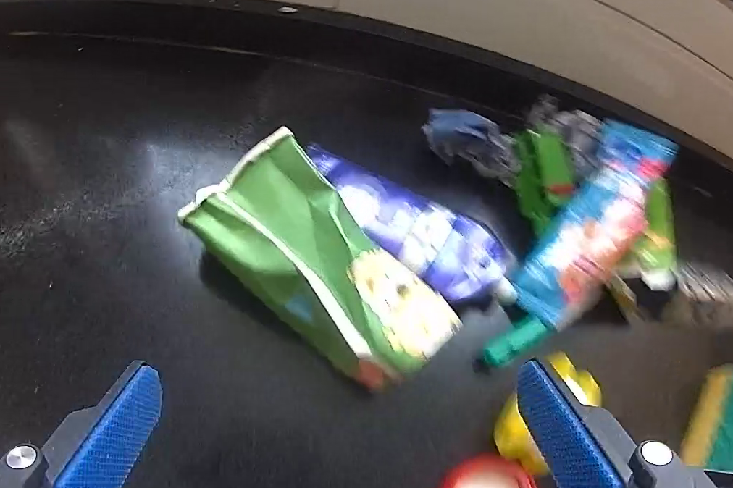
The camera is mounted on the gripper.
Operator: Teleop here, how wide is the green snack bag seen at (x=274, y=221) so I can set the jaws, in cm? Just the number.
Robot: 5.5
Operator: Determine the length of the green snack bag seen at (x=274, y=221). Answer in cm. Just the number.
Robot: 12.5
